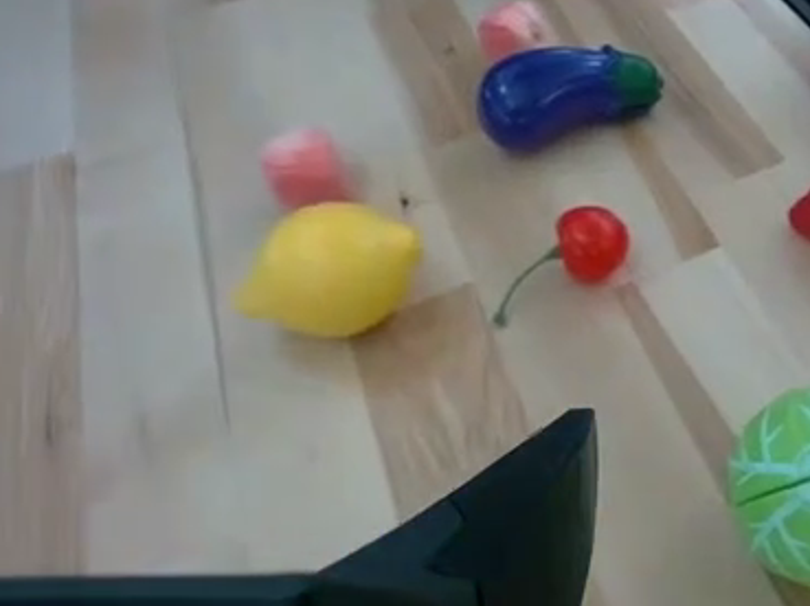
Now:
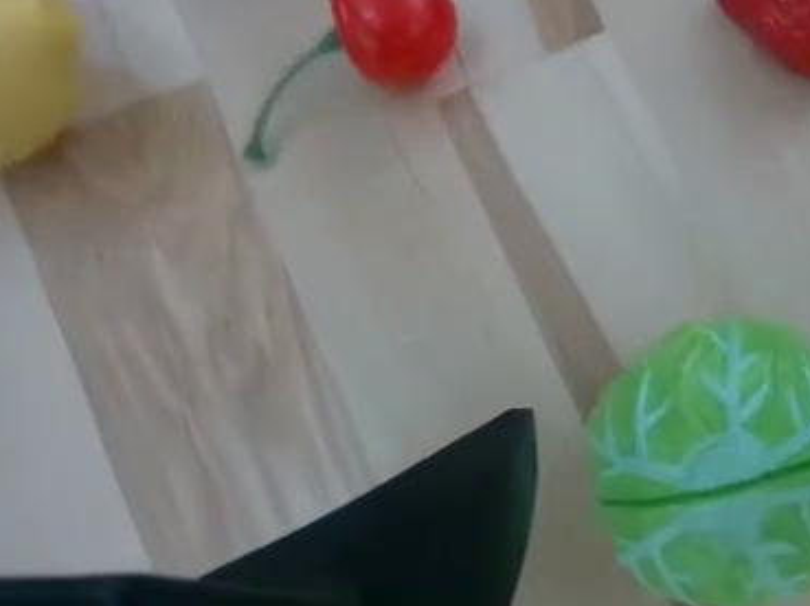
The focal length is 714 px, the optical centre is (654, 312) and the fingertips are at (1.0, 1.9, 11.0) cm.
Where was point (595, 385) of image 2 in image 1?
[725, 460]
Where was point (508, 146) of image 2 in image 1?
[660, 314]
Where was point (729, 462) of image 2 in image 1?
out of view
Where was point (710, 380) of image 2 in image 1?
[807, 411]
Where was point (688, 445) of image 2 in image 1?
[796, 450]
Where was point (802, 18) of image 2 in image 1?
out of view
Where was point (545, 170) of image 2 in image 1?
[685, 327]
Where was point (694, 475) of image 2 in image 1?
[802, 468]
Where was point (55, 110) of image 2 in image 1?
[393, 299]
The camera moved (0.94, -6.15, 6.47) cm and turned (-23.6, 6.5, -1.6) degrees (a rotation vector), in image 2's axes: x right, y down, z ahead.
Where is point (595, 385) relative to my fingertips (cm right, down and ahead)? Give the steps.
In image 1: (725, 460)
Lens distortion: small
With the camera's turn undone = (725, 460) rotated by (23.6, -6.5, 1.6) degrees = (643, 162)
Parallax in y = 162 - 385 = -223 px
Pixels from centre = 162 - 312 = -150 px
Depth = (focal length × move down - pixels from centre × move ahead) / parallax = (714 × (-6.15) - (-150) × 6.47) / (-223) = (-4391.1 - (-970.5)) / (-223) = -3420.6 / (-223) = 15.3 cm
Right of the camera = (x - centre x) × depth / focal length = (595 - 654) × 15.3 / 714 = -1.3 cm
Down from the camera = (y - centre y) × depth / focal length = (385 - 312) × 15.3 / 714 = 1.6 cm
From the fingertips = (right, down, depth) - fingertips = (-1.3, 1.6, 15.3) - (1.0, 1.9, 11.0) = (-2.3, -0.3, 4.3) cm
Would closing now pinch that exact spot? no
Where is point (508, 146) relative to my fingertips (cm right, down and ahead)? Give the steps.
In image 1: (660, 314)
Lens distortion: small
With the camera's turn undone = (660, 314) rotated by (23.6, -6.5, 1.6) degrees = (579, 0)
Parallax in y = 0 - 146 = -146 px
Pixels from centre = 0 - 312 = -312 px
Depth = (focal length × move down - pixels from centre × move ahead) / parallax = (714 × (-6.15) - (-312) × 6.47) / (-146) = (-4391.1 - (-2018.64)) / (-146) = -2372.46 / (-146) = 16.2 cm
Right of the camera = (x - centre x) × depth / focal length = (508 - 654) × 16.2 / 714 = -3.3 cm
Down from the camera = (y - centre y) × depth / focal length = (146 - 312) × 16.2 / 714 = -3.8 cm
From the fingertips = (right, down, depth) - fingertips = (-3.3, -3.8, 16.2) - (1.0, 1.9, 11.0) = (-4.3, -5.7, 5.2) cm
Would closing now pinch that exact spot? no
